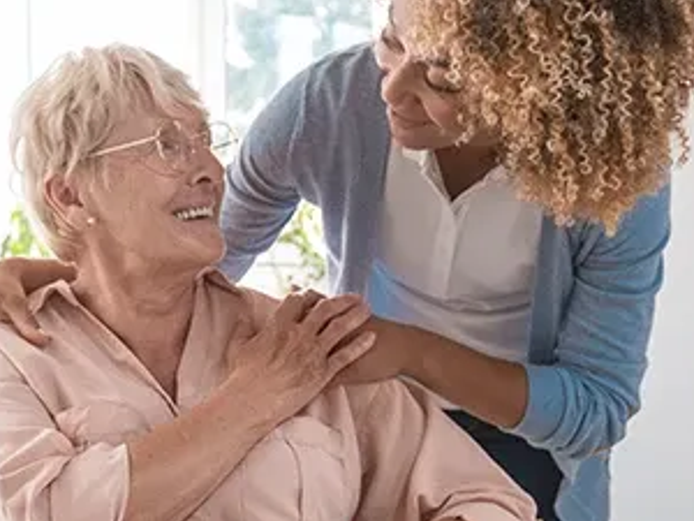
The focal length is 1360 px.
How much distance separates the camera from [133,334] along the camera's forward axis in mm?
1392

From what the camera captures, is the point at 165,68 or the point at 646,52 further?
the point at 165,68

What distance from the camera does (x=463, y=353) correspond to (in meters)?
1.39

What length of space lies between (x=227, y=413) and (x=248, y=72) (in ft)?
12.3

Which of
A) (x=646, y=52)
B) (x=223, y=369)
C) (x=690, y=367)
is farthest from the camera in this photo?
(x=690, y=367)

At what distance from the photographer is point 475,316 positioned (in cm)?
160

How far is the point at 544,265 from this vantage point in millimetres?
1488

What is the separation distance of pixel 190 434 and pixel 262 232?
0.50 meters

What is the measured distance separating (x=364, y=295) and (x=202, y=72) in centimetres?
336

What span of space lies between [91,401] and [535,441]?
18.6 inches

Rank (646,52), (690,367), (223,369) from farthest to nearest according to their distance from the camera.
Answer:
(690,367)
(223,369)
(646,52)

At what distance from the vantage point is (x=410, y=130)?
133 centimetres

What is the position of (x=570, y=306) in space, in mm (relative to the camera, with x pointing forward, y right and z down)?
(1522, 243, 51)

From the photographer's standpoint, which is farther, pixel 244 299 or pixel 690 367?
pixel 690 367

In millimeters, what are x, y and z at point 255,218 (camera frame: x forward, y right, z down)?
(1635, -110, -50)

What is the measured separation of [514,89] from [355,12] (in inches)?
144

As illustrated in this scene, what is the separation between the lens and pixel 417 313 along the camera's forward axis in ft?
5.31

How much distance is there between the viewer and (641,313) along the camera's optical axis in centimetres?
151

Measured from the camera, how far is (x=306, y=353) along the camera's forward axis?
1.30m

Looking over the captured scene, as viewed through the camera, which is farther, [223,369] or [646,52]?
[223,369]

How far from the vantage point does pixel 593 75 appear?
1159 millimetres

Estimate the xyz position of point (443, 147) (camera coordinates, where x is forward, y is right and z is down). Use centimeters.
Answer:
(142, 10, -12)

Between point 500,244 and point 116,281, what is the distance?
431 millimetres
